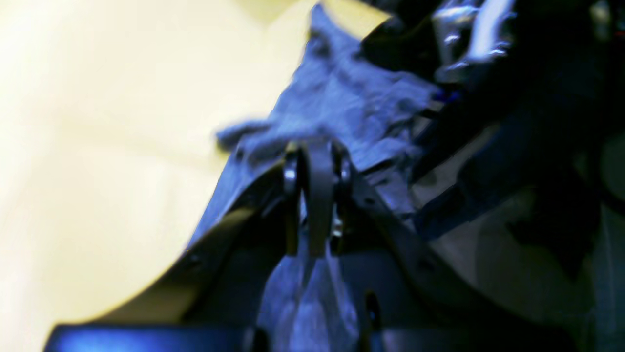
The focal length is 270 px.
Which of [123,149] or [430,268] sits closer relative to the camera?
[430,268]

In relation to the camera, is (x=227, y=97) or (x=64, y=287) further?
(x=227, y=97)

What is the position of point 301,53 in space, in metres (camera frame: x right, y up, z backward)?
(-0.019, 0.145, -0.305)

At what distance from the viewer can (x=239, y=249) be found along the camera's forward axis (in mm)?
69

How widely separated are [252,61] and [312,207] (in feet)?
0.771

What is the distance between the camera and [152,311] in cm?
4.9

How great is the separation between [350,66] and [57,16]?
274 millimetres

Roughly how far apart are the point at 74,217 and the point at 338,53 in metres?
0.280

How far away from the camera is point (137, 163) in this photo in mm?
195

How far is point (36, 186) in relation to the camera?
170 mm

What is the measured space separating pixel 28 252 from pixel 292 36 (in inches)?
11.77

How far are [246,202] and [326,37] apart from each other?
286 millimetres

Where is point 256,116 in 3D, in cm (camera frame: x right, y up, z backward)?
(-5.7, 5.8, -24.7)

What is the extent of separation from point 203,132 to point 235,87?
0.198ft

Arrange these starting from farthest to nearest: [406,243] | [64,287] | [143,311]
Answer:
[64,287] > [406,243] > [143,311]

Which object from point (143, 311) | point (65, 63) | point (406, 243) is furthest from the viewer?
point (65, 63)

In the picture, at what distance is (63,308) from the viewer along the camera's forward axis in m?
0.147

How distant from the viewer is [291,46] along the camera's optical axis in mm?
305

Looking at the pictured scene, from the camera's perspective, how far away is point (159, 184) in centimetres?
19.3

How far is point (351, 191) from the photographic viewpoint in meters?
0.089

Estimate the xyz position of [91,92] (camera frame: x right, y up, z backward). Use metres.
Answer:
(-0.179, 0.068, -0.208)

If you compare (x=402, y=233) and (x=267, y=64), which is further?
(x=267, y=64)

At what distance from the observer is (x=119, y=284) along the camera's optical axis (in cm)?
16.0
